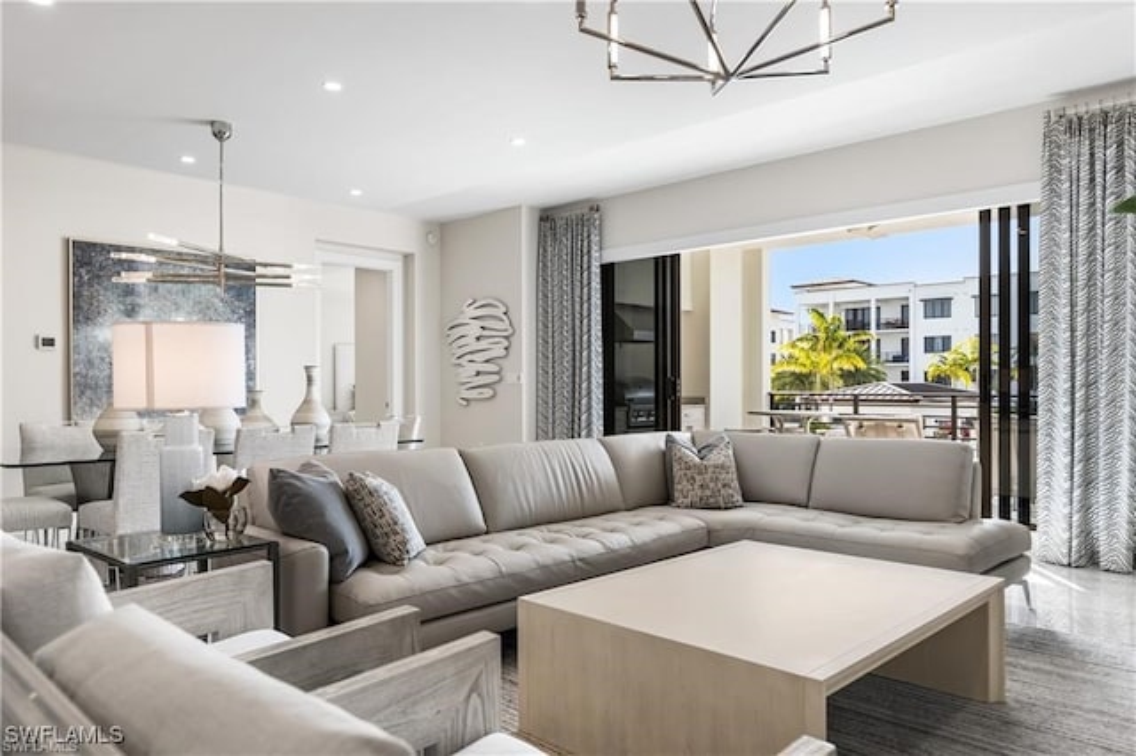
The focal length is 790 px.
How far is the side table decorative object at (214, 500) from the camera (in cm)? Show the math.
Edge pixels: (224, 464), (224, 534)
Real size ≈ 23.8 cm
Size in pixels = 534 - 464 = 70 px
Distance from the camera = focal length × real size / size in pixels = 790 × 23.8 / 70 = 268.6 cm
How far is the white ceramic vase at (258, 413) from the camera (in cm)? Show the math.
Edge pixels: (259, 389), (259, 430)
Real size ≈ 23.8 cm
Size in pixels = 430 - 389 = 41 px
Distance from the camera = focal length × real size / size in pixels = 790 × 23.8 / 41 = 458.6 cm
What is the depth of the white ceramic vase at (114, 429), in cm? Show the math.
Edge pixels: (98, 443), (137, 412)
Real size ≈ 26.0 cm
Size in pixels = √((137 - 98)² + (443 - 412)²) = 50 px
Distance from the camera = focal length × real size / size in pixels = 790 × 26.0 / 50 = 410.8 cm
